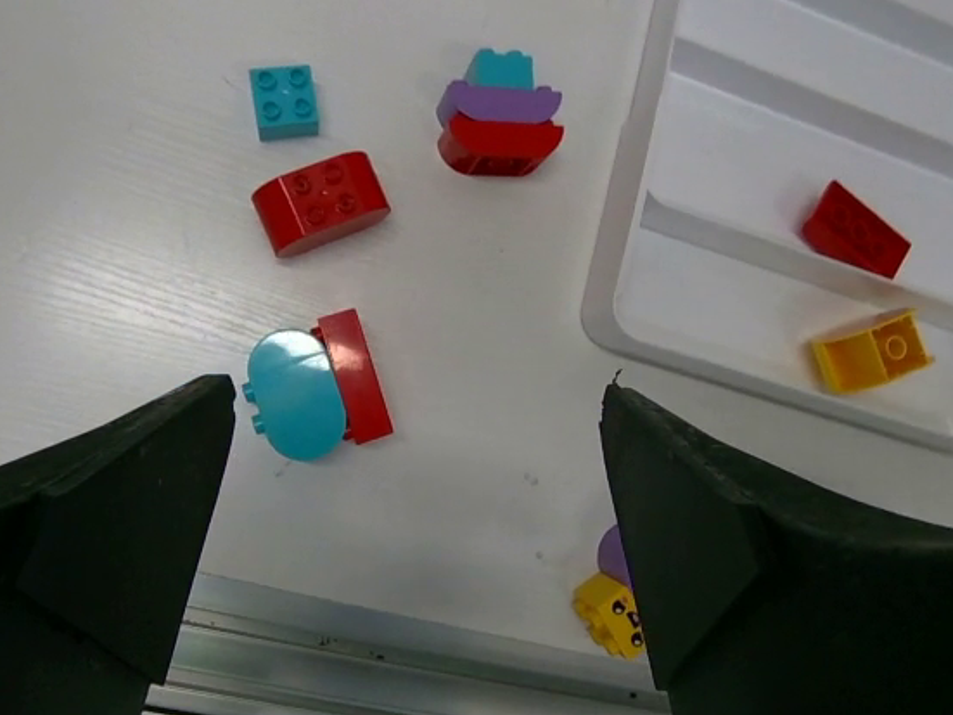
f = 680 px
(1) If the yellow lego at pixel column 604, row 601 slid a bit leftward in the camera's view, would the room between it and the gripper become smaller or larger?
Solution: smaller
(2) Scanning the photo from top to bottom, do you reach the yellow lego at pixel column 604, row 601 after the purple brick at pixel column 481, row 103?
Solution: yes
